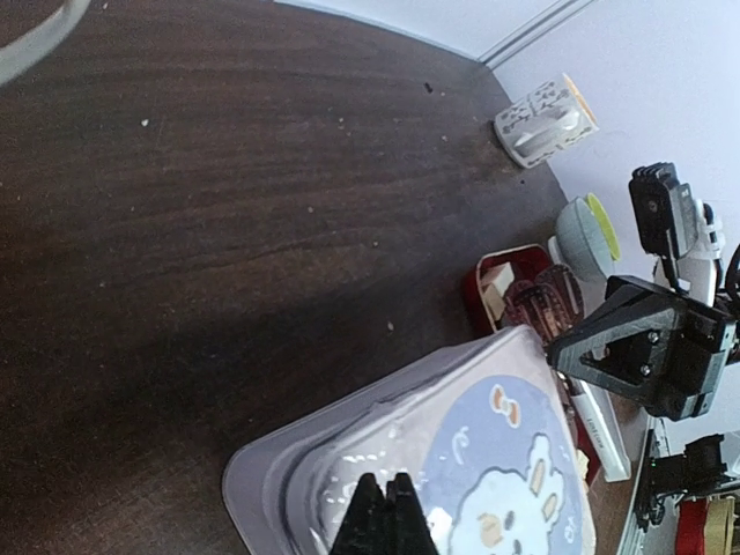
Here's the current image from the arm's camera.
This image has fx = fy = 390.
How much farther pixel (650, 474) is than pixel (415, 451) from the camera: 34 centimeters.
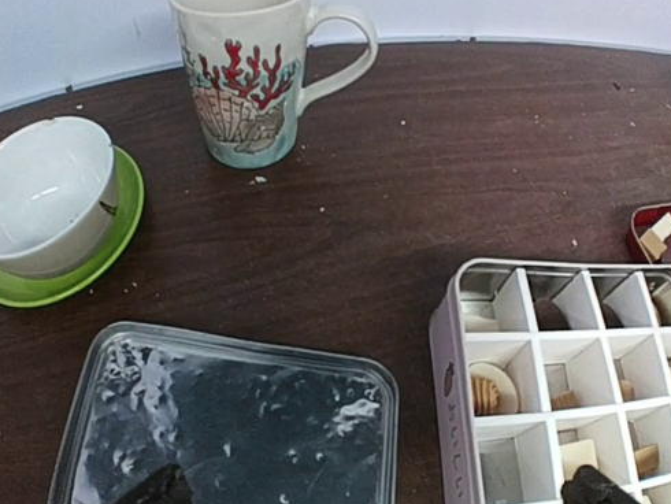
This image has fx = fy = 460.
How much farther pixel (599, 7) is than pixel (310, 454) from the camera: 28 centimeters.
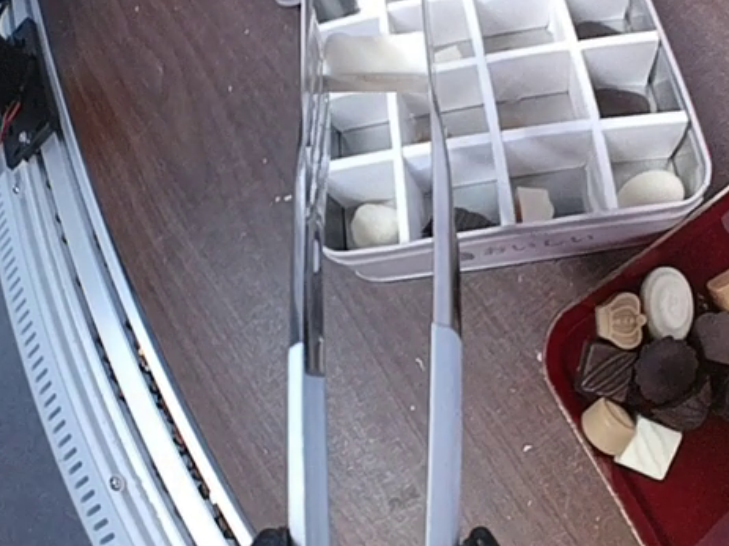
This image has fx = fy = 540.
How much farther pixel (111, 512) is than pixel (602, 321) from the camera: 8 centimeters.
